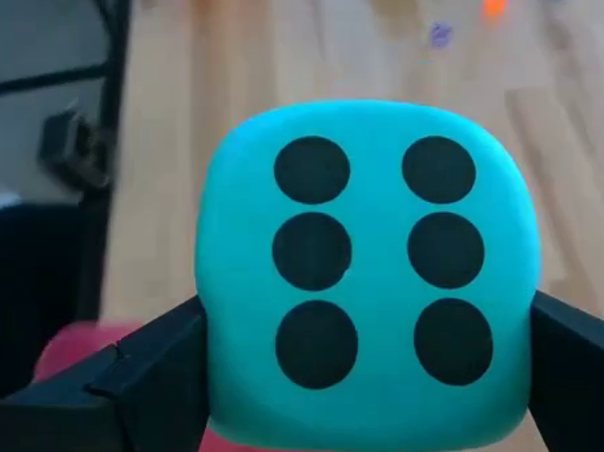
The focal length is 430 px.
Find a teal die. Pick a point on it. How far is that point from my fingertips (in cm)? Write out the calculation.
Where the fingertips would meet: pixel (373, 311), depth ≈ 10.9 cm
Teal die: pixel (367, 257), depth ≈ 9.1 cm
Forward = object depth - fingertip depth = 9.1 - 10.9 = -1.8 cm
Right of the fingertips ≈ -0.3 cm
Down from the fingertips ≈ -1.4 cm
Straight-line distance = √(forward² + right² + down²) = √((-1.8)² + (-0.3)² + (-1.4)²) = 2.3 cm
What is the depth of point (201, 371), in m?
0.09
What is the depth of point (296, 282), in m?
0.09
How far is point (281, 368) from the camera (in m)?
0.09
